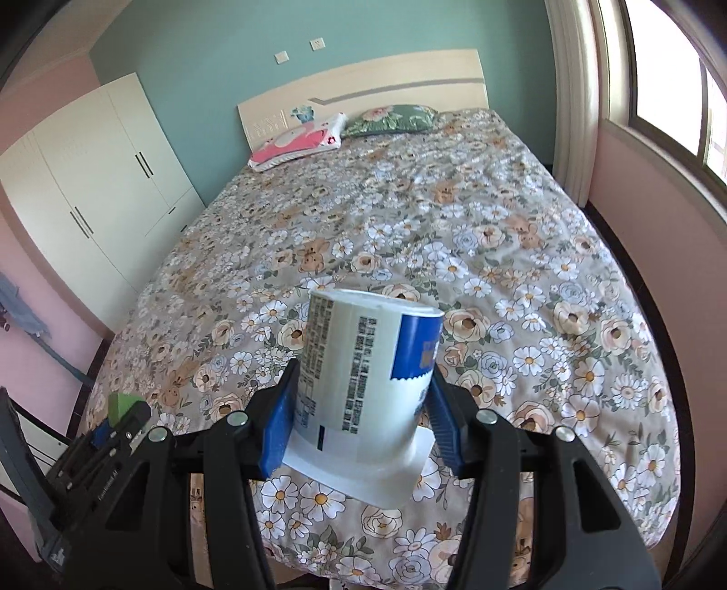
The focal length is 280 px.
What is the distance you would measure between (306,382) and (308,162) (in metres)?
1.616

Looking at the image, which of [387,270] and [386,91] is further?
[386,91]

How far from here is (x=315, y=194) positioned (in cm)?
112.0

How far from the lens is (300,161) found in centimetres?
152.1

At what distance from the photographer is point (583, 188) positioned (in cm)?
125.5

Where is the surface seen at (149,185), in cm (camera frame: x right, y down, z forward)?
(-183.4, -97.5, 176.5)

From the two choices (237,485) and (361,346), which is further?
(361,346)

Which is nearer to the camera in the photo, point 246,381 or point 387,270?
point 246,381

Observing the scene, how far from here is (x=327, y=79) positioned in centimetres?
146.7

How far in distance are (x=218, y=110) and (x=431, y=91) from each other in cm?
167.3

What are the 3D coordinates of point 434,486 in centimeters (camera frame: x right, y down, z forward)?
(11.3, 28.8, 34.2)

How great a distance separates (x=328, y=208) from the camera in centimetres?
100.1

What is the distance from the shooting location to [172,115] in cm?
168.4

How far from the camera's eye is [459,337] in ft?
1.685

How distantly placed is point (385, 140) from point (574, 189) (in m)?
1.262

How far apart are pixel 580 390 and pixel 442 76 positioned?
1.870 metres

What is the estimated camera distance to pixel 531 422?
1.204 feet
